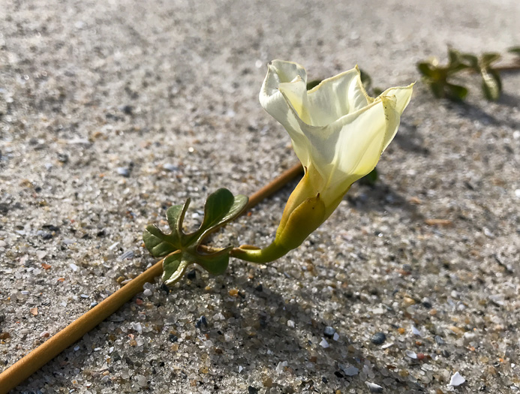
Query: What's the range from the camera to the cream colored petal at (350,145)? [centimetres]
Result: Roughly 15.4 cm.
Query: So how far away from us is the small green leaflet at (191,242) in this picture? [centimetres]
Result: Roughly 18.2 cm.
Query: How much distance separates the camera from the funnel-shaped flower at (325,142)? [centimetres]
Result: Roughly 15.3 cm.
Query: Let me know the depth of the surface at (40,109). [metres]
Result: Roughly 0.245 m.
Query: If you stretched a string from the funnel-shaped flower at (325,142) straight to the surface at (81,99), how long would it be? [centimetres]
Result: Roughly 13.1 cm.
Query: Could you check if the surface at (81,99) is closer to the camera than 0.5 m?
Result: Yes.
